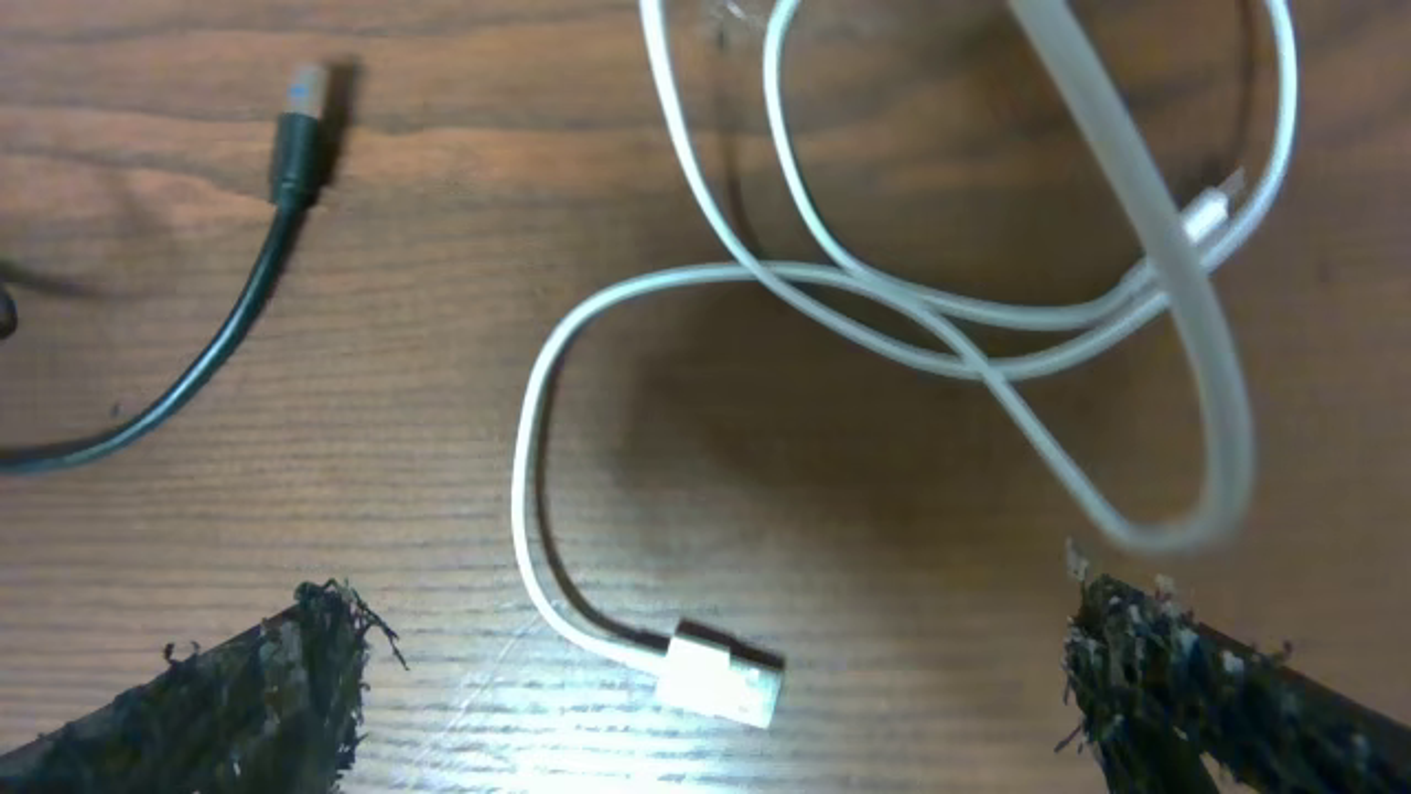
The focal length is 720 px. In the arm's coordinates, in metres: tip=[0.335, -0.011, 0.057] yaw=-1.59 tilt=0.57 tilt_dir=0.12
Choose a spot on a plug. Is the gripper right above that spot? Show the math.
Plug: at (722, 676)
Going straight down, the gripper lands at: (725, 588)
Offset right in the image ≈ -0.001 m
Offset up in the image ≈ -0.019 m
Image right, in the arm's axes = (cos(yaw), sin(yaw)) = (cos(-1.59), sin(-1.59)) = (-0.019, -1.000)
Image up, in the arm's axes = (-sin(yaw), cos(yaw)) = (1.000, -0.019)
Move = offset right · image right + offset up · image up = -0.001 · (-0.019, -1.000) + (-0.019) · (1.000, -0.019) = (-0.019, 0.001) m
Target = tip + move = (0.335, -0.011) + (-0.019, 0.001) = (0.316, -0.010) m
Distance to move = √((-0.019)² + 0.001²) = 0.019 m
Lined up (within 0.02 m)? 0.019 < 0.02, so yes
